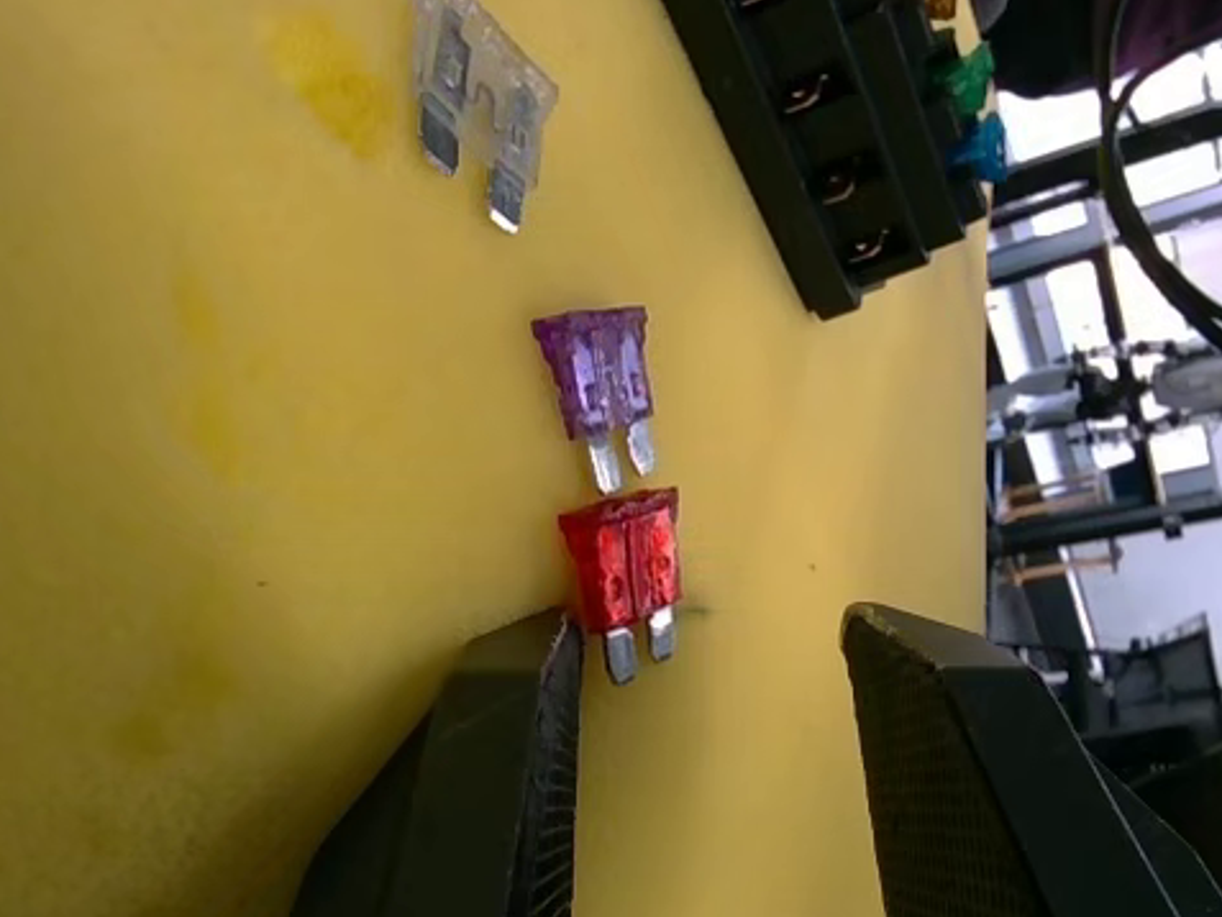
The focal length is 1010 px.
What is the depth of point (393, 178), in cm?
8.7
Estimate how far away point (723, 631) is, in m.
0.124
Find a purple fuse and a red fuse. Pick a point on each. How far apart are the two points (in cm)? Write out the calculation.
Purple fuse: pixel (593, 347), depth ≈ 10.6 cm
Red fuse: pixel (621, 539), depth ≈ 10.1 cm
Offset across the image ≈ 2.1 cm
Depth offset = 10.6 - 10.1 = 0.5 cm
Distance = sqrt(offset across the image^2 + depth offset^2) = sqrt(2.1^2 + 0.5^2) = 2.2 cm
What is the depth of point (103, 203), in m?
0.063
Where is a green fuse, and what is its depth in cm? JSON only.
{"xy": [967, 78], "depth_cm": 16.4}
